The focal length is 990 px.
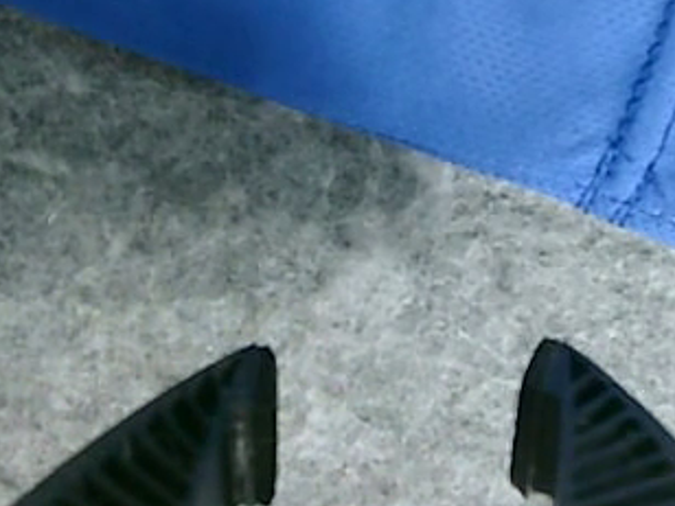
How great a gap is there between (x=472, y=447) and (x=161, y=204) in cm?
6.2

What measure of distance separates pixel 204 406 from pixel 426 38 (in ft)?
0.210

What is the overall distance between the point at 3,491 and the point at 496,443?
7.8cm

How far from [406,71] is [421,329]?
0.041m

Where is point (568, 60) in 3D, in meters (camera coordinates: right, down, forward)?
(0.034, -0.028, 0.144)

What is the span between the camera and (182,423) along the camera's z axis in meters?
0.110

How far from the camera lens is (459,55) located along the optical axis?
144mm

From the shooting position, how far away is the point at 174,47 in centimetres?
14.7

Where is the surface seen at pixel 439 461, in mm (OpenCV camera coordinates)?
(16, 33, 160)

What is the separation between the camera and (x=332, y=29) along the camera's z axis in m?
0.145

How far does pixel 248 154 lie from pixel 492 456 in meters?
0.062

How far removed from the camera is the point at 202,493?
10.1 centimetres

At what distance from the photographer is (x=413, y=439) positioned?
6.29 inches

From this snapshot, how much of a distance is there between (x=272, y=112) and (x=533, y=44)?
0.041 meters

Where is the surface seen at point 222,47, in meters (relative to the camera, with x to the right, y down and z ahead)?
(-0.017, -0.031, 0.146)

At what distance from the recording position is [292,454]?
16.0 centimetres

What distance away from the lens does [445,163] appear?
15.5 cm

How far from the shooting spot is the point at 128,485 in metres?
0.100
